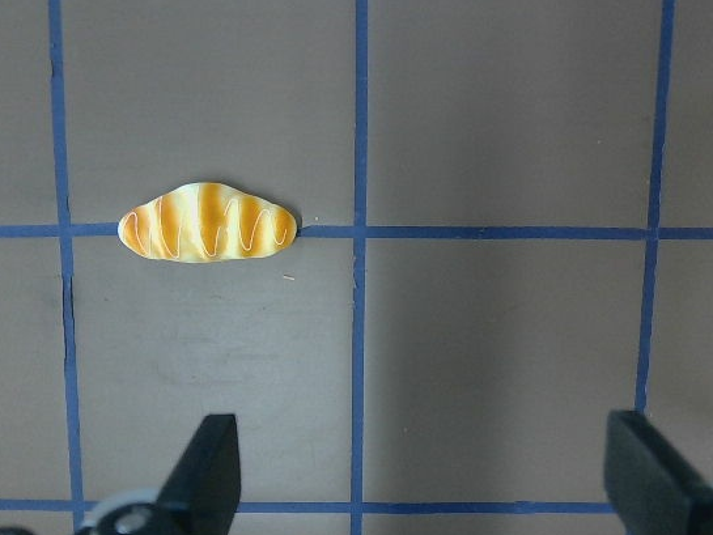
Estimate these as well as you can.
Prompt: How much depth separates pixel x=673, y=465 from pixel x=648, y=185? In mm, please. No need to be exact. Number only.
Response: 370

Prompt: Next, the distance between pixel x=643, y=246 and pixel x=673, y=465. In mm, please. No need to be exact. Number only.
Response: 415

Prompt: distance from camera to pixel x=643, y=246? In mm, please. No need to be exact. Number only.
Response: 482

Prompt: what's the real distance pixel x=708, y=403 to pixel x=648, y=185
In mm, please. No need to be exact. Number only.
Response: 187

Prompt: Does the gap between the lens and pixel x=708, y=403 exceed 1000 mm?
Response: no

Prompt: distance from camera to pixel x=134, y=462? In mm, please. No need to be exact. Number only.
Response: 500

